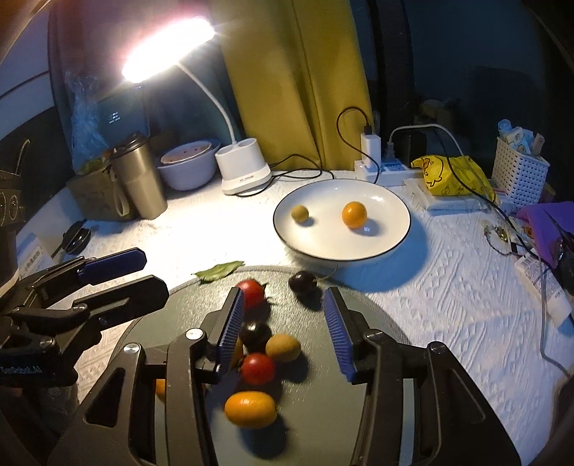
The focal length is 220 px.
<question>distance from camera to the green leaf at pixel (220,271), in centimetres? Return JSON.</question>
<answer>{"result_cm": 26.2}</answer>
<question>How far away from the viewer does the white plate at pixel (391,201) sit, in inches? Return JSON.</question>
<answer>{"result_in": 11.3}</answer>
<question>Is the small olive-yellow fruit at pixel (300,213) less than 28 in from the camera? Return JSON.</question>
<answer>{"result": true}</answer>
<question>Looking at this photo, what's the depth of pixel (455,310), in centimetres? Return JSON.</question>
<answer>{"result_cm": 16.5}</answer>
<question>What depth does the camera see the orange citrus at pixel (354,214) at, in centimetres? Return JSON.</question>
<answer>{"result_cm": 26.4}</answer>
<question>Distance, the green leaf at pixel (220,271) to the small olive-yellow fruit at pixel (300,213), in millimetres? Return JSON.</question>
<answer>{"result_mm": 129}</answer>
